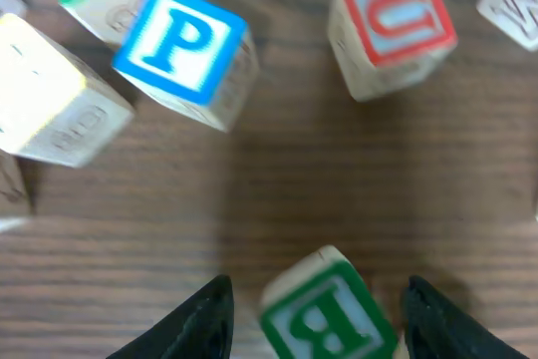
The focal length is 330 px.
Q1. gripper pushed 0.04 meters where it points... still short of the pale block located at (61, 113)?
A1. No

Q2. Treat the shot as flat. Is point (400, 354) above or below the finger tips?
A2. Below

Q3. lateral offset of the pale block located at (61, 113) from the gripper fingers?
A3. Left: 0.07 meters

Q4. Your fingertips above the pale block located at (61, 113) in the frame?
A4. No

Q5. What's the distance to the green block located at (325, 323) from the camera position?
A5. 0.08 meters

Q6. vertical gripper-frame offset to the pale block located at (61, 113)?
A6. Up: 0.05 meters

